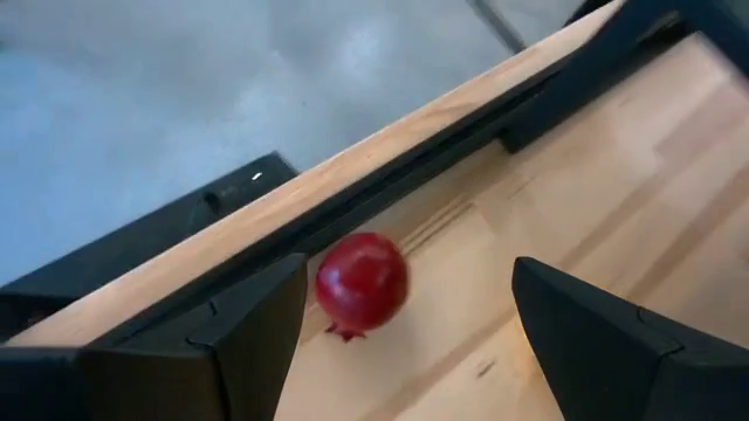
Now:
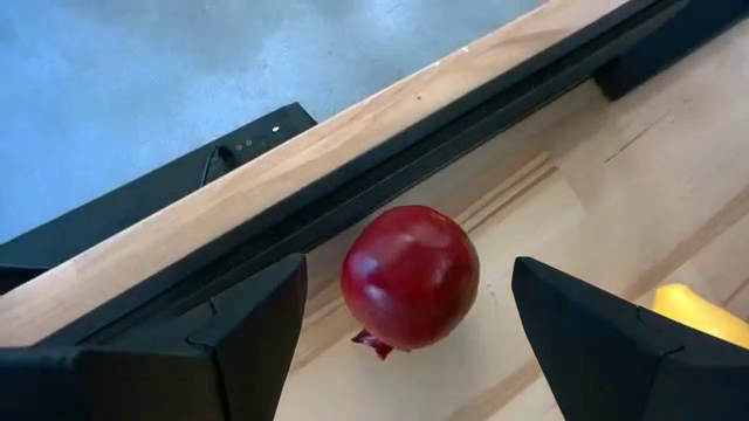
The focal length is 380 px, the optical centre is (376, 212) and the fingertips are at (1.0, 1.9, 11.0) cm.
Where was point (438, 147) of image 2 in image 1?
[383, 191]
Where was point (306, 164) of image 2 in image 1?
[287, 207]
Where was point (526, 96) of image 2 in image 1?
[446, 153]
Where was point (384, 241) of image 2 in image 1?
[345, 258]
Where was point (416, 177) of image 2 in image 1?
[367, 213]
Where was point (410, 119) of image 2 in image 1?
[364, 171]
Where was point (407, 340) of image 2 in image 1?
[362, 326]
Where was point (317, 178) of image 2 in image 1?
[296, 217]
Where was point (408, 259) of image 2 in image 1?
[362, 268]
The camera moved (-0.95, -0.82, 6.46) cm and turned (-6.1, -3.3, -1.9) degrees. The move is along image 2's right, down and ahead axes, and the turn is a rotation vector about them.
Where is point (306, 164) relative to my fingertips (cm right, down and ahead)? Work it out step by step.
Match in image 1: (287, 207)
Lens distortion: small
With the camera's turn undone = (287, 207) rotated by (6.1, 3.3, 1.9) degrees = (310, 164)
Shift in x = 310 - 306 = 4 px, too small to triangulate
Depth by eye ≈ 16.2 cm
Right of the camera = (x - centre x) × depth / focal length = (306 - 376) × 16.2 / 380 = -3.0 cm
Down from the camera = (y - centre y) × depth / focal length = (164 - 212) × 16.2 / 380 = -2.0 cm
Offset = (right, down, depth) - fingertips = (-3.0, -2.0, 16.2) - (1.0, 1.9, 11.0) = (-4.0, -3.9, 5.2) cm
Would the fingertips close on that exact spot? no
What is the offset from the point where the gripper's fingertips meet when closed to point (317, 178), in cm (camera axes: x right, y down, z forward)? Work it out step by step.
Match in image 1: (296, 217)
Lens distortion: small
With the camera's turn undone = (296, 217) rotated by (6.1, 3.3, 1.9) degrees = (319, 174)
Shift in y = 174 - 178 = -4 px, too small to triangulate
Depth by eye ≈ 16.0 cm
Right of the camera = (x - centre x) × depth / focal length = (317 - 376) × 16.0 / 380 = -2.5 cm
Down from the camera = (y - centre y) × depth / focal length = (178 - 212) × 16.0 / 380 = -1.4 cm
Offset = (right, down, depth) - fingertips = (-2.5, -1.4, 16.0) - (1.0, 1.9, 11.0) = (-3.5, -3.3, 5.0) cm
Would the fingertips close on that exact spot? no
